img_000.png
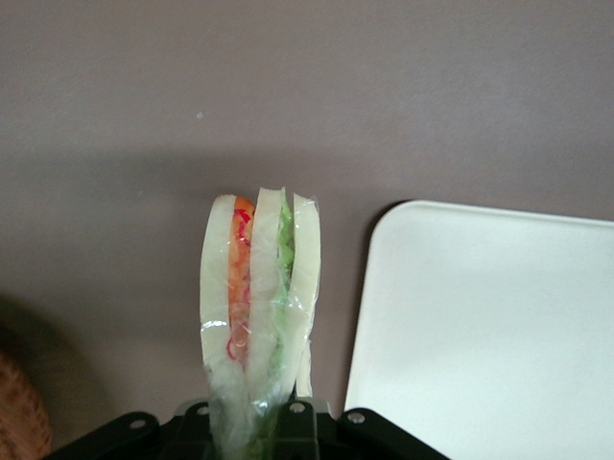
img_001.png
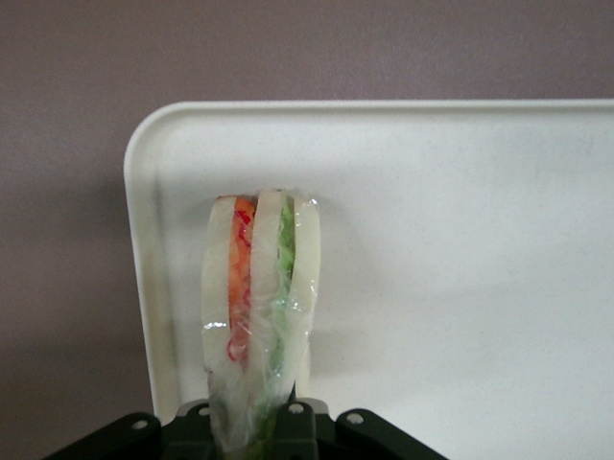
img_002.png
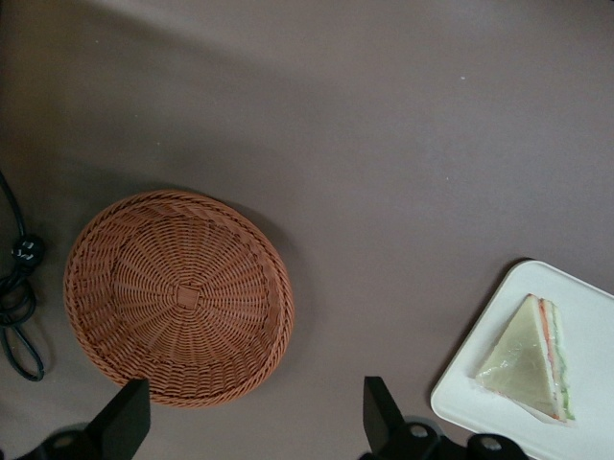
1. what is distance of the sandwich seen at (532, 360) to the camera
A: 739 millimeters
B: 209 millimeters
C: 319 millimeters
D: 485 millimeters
D
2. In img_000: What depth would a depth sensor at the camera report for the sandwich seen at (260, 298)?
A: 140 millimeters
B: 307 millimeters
A
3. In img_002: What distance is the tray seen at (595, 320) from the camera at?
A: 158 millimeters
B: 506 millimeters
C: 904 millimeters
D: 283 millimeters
B
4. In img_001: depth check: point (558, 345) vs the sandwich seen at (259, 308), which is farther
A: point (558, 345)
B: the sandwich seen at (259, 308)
A
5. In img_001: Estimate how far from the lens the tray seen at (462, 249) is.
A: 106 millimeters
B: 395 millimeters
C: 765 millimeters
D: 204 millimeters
D
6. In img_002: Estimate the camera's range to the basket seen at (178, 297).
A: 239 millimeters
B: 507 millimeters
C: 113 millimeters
B
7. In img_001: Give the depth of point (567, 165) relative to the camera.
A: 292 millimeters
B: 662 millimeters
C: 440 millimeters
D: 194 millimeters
D
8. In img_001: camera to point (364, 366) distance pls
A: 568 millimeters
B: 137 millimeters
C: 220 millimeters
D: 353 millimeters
C
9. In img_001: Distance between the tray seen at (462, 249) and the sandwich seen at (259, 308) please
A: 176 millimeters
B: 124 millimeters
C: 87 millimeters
B
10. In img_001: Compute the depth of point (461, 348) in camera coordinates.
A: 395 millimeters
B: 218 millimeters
B
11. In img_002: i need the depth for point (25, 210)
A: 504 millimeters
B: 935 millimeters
A
